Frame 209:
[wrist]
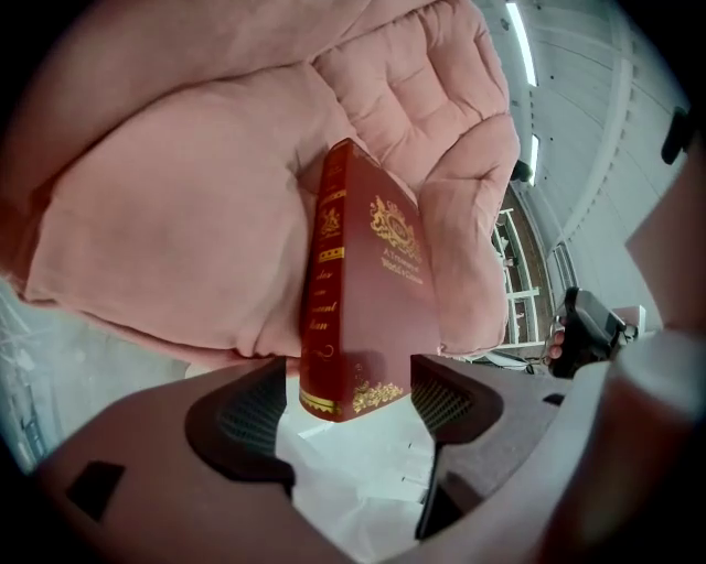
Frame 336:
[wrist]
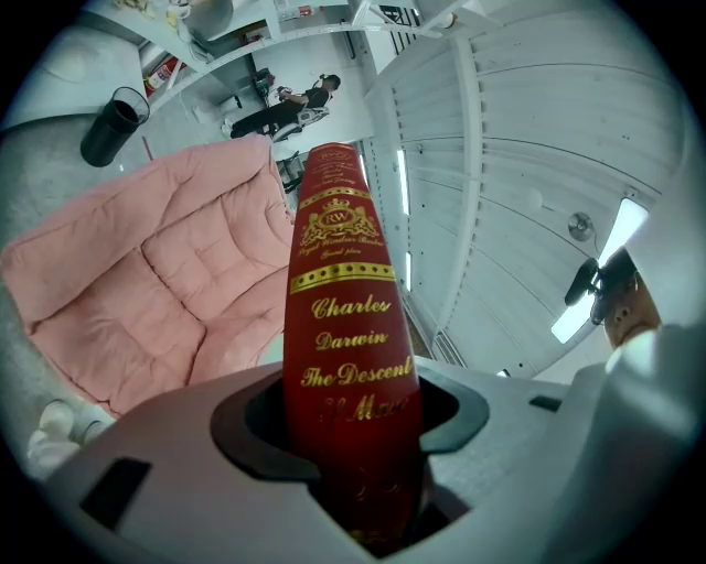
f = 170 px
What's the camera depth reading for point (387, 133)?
Somewhere near 3122mm.
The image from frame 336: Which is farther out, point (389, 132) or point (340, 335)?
My answer is point (389, 132).
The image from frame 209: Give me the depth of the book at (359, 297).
Close to 113mm.
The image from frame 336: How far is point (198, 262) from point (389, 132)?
I'd say 3952mm.
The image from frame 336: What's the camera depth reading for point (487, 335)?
I'd estimate 2273mm.
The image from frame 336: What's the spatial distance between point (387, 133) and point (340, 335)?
~4669mm
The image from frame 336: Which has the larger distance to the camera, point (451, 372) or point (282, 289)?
Point (282, 289), I'd say.
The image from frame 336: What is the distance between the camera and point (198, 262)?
It's 443mm away.
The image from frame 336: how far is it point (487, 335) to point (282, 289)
~3157mm
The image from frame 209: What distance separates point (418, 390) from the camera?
About 75mm.
